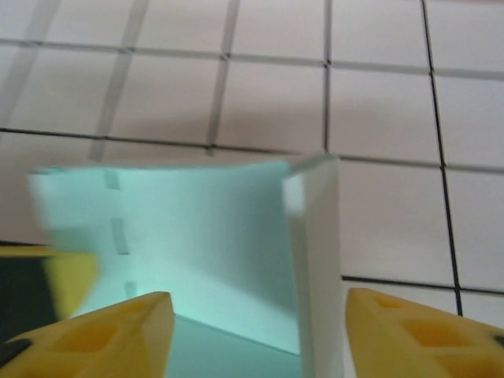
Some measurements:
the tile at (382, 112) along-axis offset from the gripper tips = 9 in
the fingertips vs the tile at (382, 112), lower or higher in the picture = lower
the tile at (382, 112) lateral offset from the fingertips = 5 in right
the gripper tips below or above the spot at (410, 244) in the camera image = below
